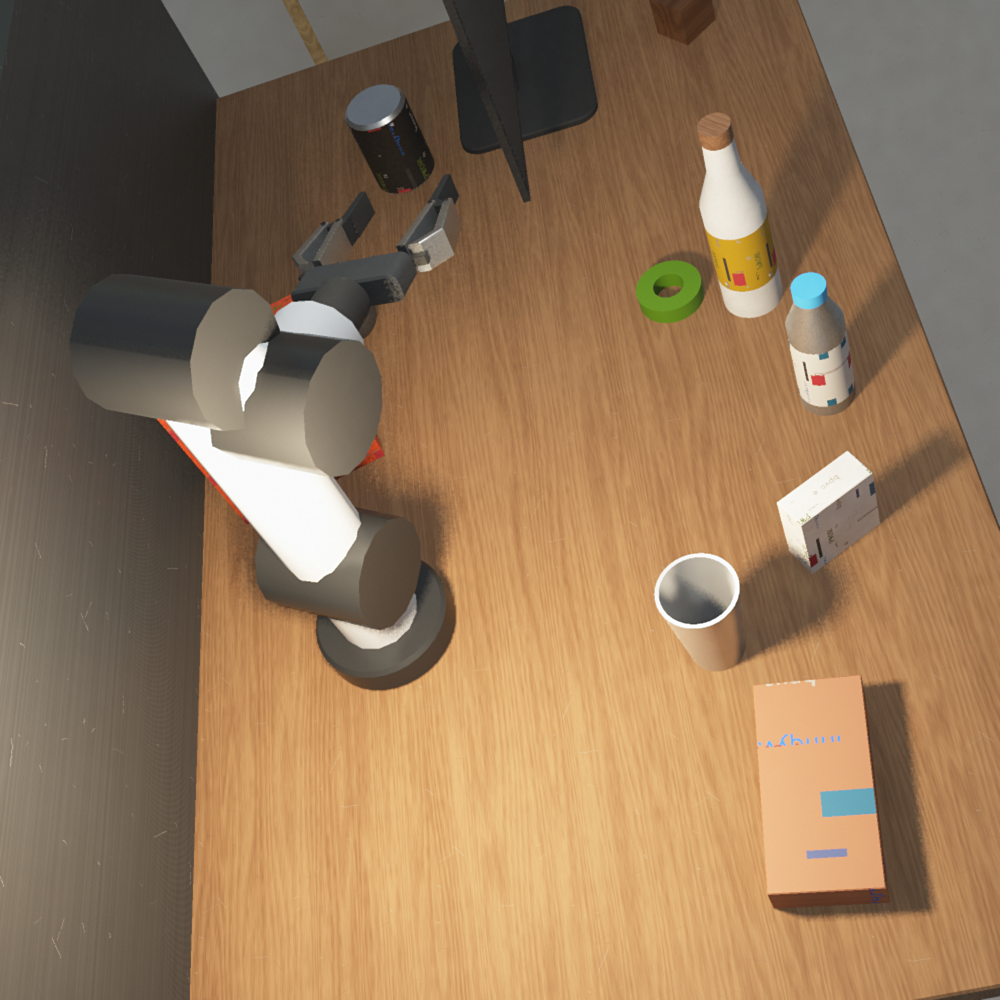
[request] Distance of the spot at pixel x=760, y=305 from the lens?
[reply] 136.7cm
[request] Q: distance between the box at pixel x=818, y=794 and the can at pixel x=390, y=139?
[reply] 90.1cm
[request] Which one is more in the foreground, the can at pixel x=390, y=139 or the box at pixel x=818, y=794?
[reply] the box
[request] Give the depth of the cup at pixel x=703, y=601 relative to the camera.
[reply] 117.9cm
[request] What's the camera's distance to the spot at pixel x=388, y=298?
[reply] 108.3cm
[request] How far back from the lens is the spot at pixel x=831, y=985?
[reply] 101.7cm
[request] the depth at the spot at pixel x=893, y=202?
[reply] 252.9cm
